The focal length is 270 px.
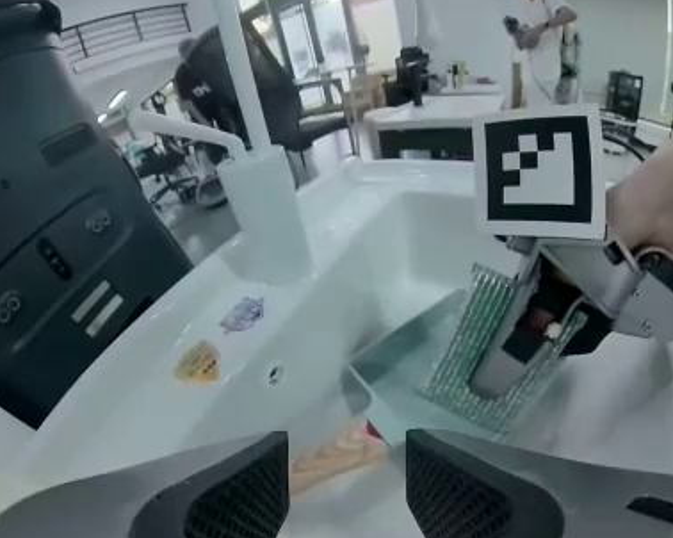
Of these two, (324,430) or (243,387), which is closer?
(243,387)

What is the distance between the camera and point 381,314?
0.347 m

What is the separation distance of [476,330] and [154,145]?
12.898 ft

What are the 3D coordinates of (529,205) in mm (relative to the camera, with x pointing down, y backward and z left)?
(-32, -111, -92)

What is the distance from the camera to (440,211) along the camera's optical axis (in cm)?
33.7

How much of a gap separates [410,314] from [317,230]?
0.567ft

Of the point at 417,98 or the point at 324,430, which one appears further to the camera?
the point at 417,98

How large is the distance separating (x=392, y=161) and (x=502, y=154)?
31.1 cm

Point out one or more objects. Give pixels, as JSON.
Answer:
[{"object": "wooden handle", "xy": [339, 458]}]

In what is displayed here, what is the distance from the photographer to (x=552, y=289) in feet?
0.403

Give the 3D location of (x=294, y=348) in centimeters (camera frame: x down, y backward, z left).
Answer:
(6.9, -22.7, 3.7)

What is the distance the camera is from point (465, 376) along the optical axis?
7.04 inches

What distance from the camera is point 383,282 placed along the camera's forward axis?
1.157 ft

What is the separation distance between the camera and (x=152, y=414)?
0.155m

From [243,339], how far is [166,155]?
11.847 feet

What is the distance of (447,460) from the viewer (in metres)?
0.061

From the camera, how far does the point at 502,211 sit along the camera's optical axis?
0.120 m

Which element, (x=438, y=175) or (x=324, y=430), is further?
(x=438, y=175)
